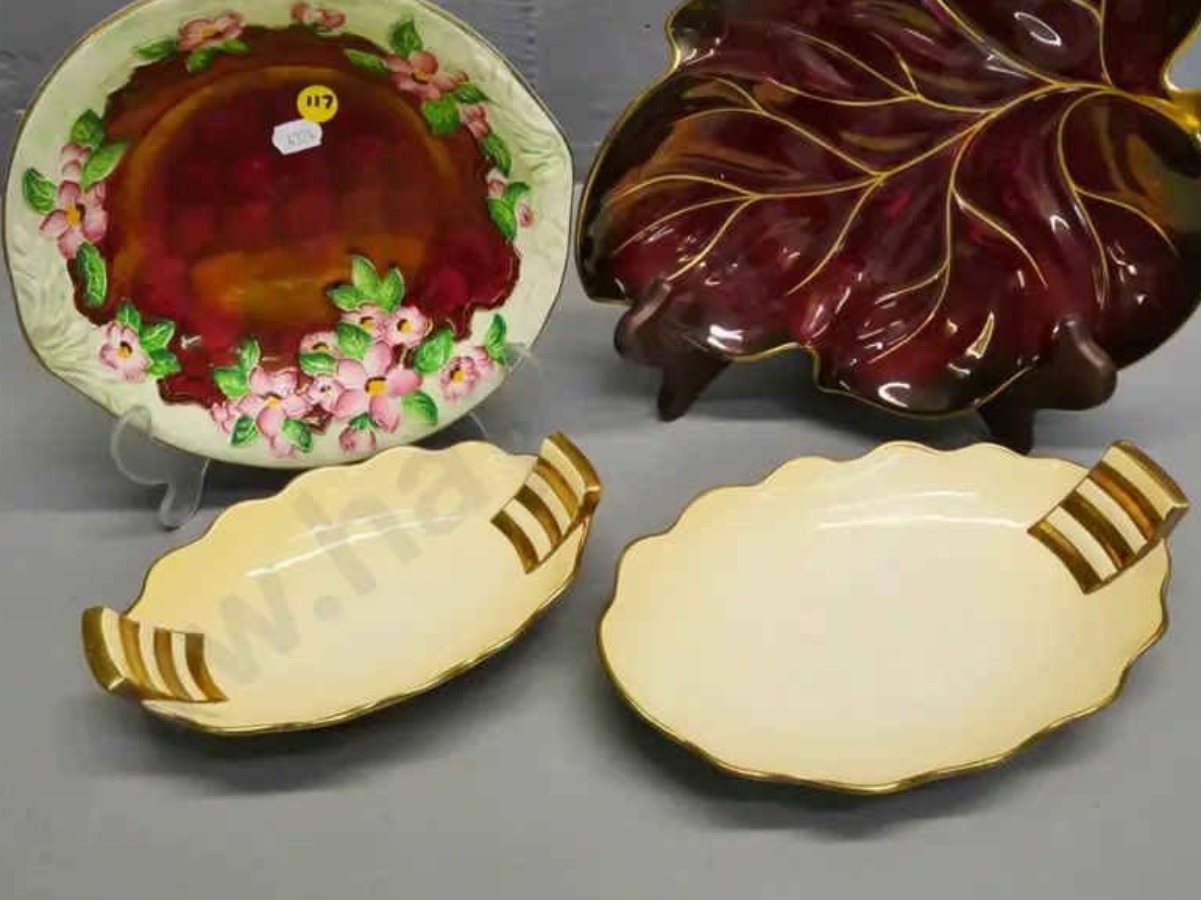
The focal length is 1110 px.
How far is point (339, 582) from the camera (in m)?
0.412
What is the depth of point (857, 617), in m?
0.446
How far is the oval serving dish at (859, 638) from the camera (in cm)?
47.8
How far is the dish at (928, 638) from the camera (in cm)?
47.8
